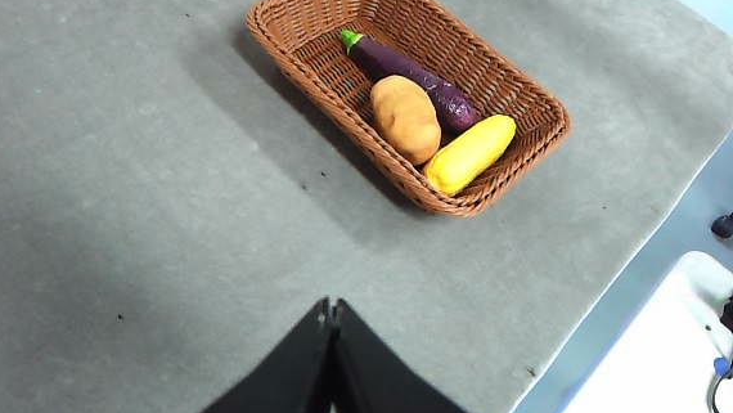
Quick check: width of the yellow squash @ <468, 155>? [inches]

About 1.5 in across.

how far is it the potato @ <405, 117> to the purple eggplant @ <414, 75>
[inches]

Looks like 3.1 in.

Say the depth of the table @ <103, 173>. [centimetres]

Roughly 50.7 cm from the viewpoint.

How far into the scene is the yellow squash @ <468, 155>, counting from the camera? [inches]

Maybe 20.5 in.

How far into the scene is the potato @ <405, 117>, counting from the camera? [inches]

About 20.9 in from the camera.

